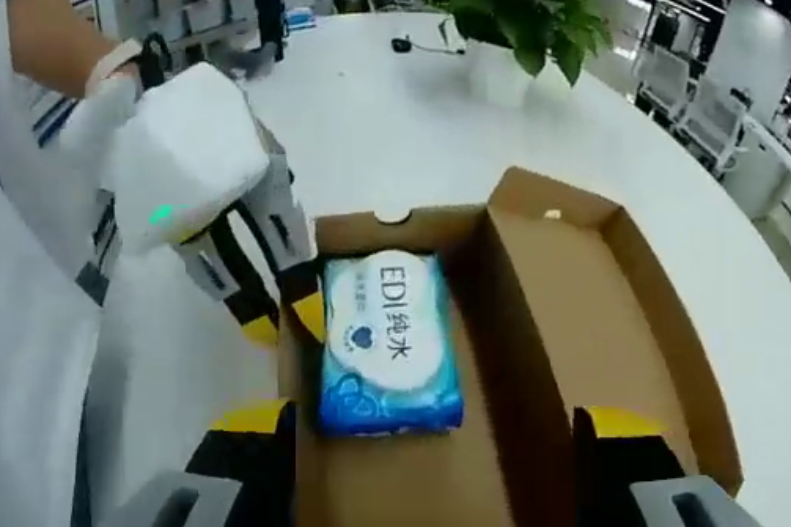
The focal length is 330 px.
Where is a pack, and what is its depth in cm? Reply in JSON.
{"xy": [386, 343], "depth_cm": 21.3}
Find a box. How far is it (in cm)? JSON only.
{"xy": [414, 508], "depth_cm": 19.2}
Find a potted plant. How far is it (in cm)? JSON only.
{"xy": [518, 10], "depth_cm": 42.7}
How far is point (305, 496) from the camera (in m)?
0.158
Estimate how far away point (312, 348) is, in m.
0.228
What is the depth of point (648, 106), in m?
2.370
